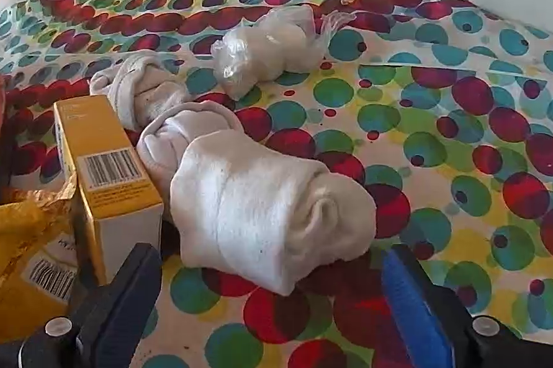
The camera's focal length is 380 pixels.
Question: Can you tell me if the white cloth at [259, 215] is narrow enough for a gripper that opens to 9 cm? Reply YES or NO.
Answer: YES.

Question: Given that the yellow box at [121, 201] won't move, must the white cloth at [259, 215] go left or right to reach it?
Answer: Left.

